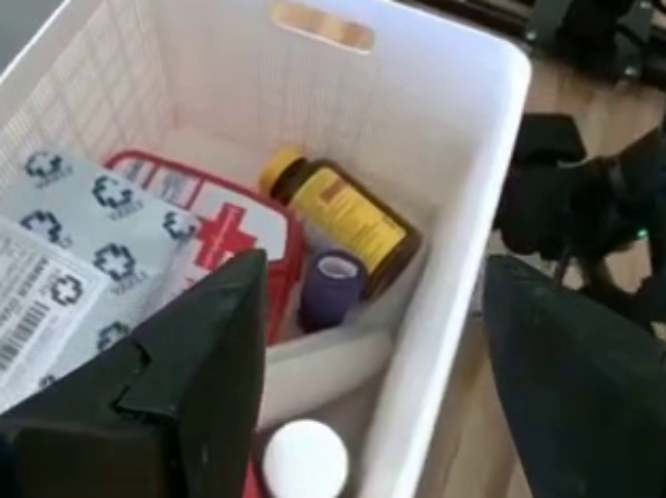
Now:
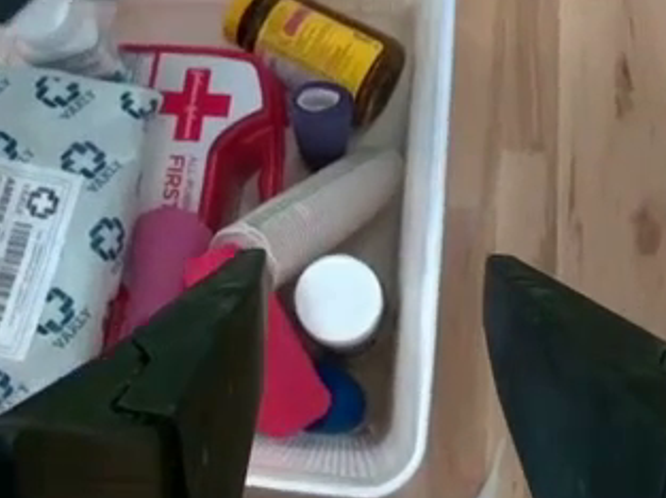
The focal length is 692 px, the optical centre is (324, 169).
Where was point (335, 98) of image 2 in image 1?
[352, 271]
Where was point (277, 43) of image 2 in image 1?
[311, 206]
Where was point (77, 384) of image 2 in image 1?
on the gripper
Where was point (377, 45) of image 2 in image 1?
[401, 232]
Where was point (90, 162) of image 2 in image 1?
[120, 266]
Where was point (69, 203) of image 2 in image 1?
[90, 298]
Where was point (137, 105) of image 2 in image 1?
[177, 226]
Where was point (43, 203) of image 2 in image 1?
[67, 291]
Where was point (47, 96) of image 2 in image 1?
[102, 195]
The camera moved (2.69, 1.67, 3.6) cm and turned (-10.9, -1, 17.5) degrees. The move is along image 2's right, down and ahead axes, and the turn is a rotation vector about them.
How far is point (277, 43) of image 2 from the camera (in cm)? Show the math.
In image 1: (311, 206)
Lens distortion: small
Corrected for the turn = (311, 206) rotated by (10.9, 1, -17.5) degrees = (315, 76)
Shift in x = 315 - 277 = 38 px
Pixels from centre = 315 - 324 = -9 px
Depth = (focal length × move right - pixels from centre × move ahead) / shift = (692 × 2.69 - (-9) × 3.6) / 38 = (1861.48 - (-32.4)) / 38 = 1893.88 / 38 = 49.8 cm
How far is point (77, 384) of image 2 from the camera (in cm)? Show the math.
In image 1: it moves with the camera, so can't triangulate
Depth ≈ 6.6 cm
